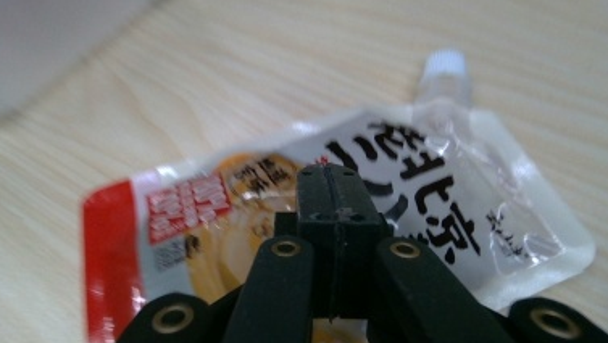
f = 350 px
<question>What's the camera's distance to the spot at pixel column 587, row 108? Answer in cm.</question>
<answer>16.0 cm</answer>
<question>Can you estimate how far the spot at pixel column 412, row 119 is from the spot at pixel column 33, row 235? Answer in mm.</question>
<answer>156 mm</answer>
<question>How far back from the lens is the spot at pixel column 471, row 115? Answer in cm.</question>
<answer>15.4 cm</answer>
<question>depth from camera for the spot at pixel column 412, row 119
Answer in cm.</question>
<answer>14.6 cm</answer>
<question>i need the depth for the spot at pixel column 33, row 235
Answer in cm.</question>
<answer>12.9 cm</answer>
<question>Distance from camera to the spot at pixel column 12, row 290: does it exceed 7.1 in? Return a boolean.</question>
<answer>false</answer>
